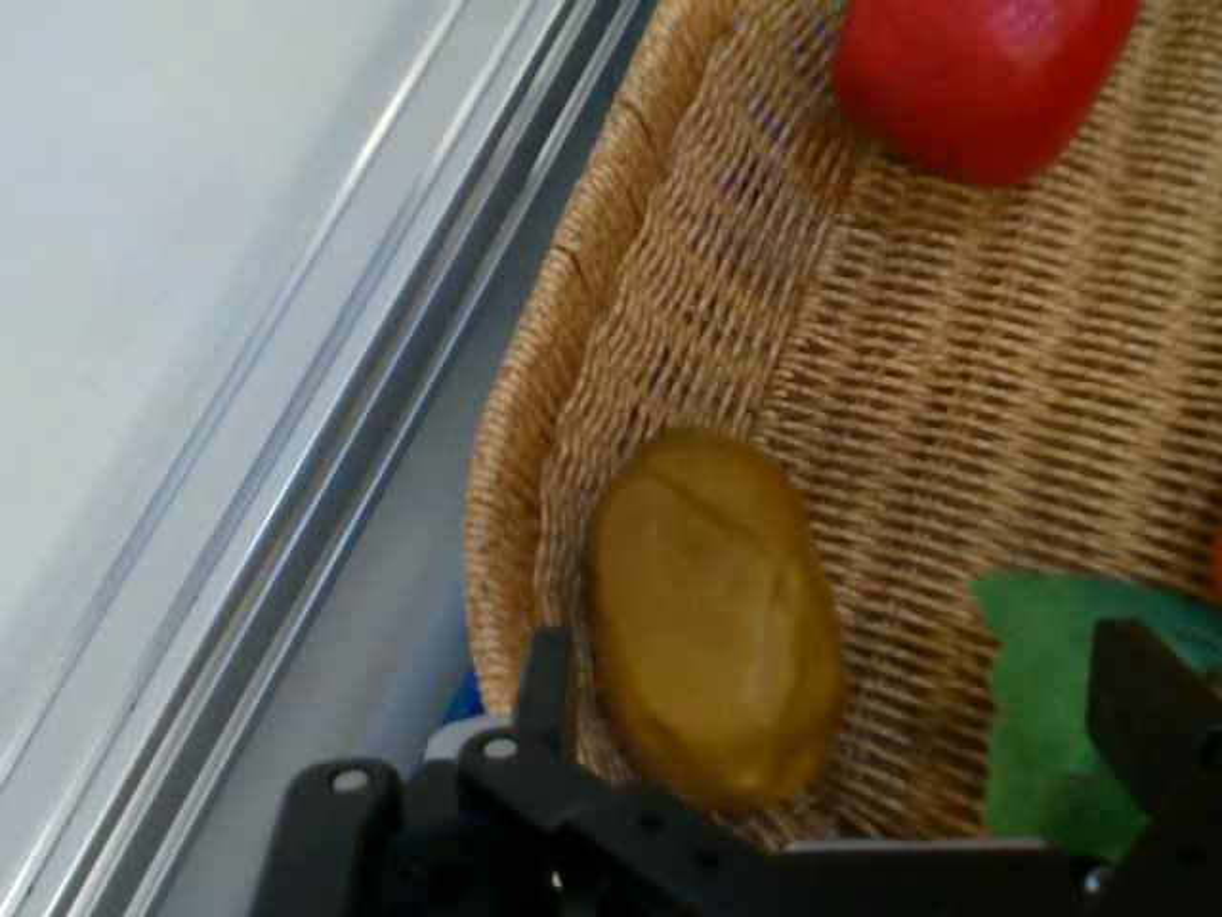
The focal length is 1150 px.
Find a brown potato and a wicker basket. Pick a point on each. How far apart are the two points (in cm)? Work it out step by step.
Brown potato: pixel (715, 612), depth ≈ 24.8 cm
Wicker basket: pixel (898, 384), depth ≈ 31.6 cm
Offset across the image ≈ 7.7 cm
Depth offset = 31.6 − 24.8 = 6.8 cm
Straight-line distance = √(offset across the image² + depth offset²) = √(7.7² + 6.8²) = 10.3 cm
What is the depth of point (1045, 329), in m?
0.312
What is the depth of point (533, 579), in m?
0.272
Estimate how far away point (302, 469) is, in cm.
39.4
